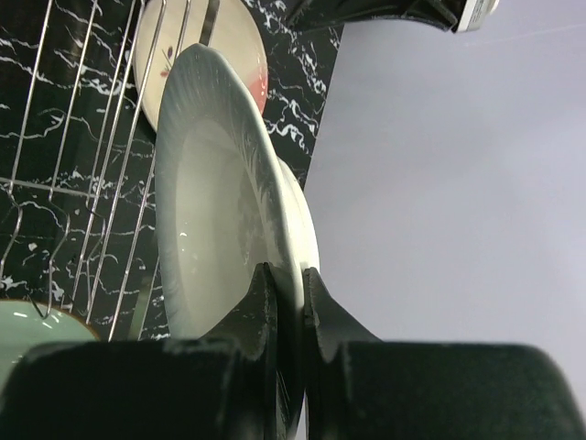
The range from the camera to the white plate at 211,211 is 23.2 centimeters.
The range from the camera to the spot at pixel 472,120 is 55.5 centimeters.
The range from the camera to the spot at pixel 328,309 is 9.4 centimeters.
